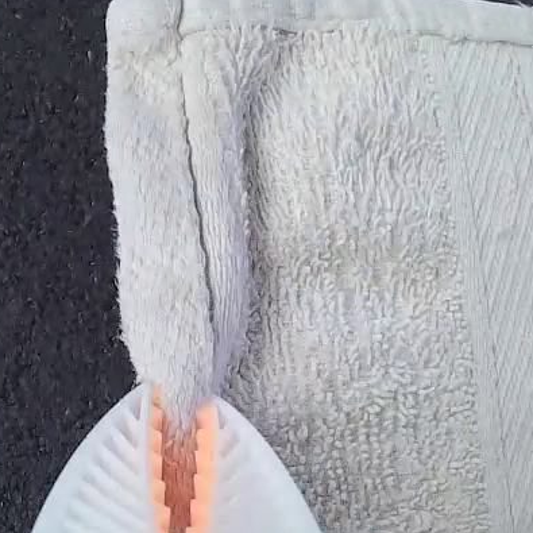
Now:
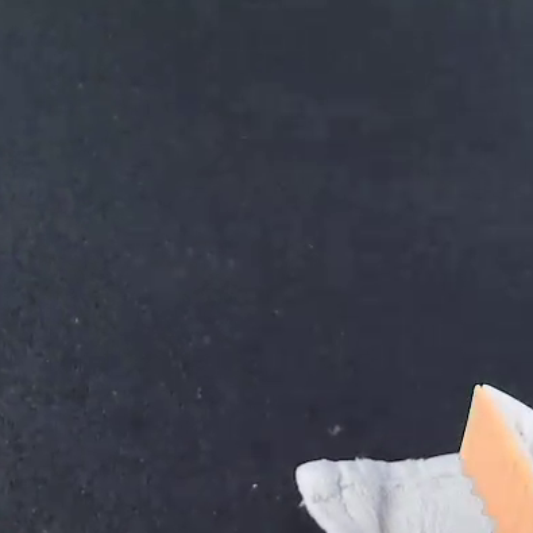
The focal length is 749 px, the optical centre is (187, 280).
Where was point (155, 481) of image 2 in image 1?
out of view
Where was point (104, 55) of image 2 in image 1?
out of view
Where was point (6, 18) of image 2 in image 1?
out of view
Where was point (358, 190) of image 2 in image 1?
out of view
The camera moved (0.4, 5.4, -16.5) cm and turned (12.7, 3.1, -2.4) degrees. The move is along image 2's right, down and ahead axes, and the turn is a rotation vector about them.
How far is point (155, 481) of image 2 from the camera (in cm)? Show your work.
Match in image 1: out of view, so can't triangulate
Estimated depth ≈ 24.3 cm
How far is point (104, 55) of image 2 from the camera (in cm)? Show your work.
Match in image 1: out of view, so can't triangulate
Estimated depth ≈ 30.8 cm
